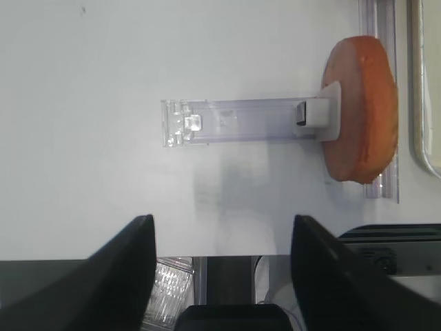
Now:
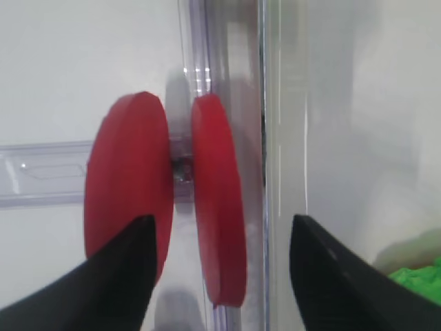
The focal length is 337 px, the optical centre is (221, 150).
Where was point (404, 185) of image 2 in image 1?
out of view
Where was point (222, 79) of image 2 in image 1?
out of view
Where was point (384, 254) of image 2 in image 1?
out of view
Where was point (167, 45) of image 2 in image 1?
out of view
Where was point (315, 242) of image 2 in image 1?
on the gripper
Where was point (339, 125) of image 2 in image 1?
out of view
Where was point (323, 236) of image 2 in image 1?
on the gripper
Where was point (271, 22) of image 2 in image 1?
out of view
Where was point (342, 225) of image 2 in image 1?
out of view
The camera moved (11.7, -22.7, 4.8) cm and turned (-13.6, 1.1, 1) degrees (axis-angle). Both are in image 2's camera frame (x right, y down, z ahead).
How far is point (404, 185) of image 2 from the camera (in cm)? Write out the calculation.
Match in image 1: out of view, so can't triangulate
Depth by eye ≈ 18.3 cm
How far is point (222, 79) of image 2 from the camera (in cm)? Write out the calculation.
Match in image 1: out of view, so can't triangulate
Depth by eye ≈ 17.0 cm
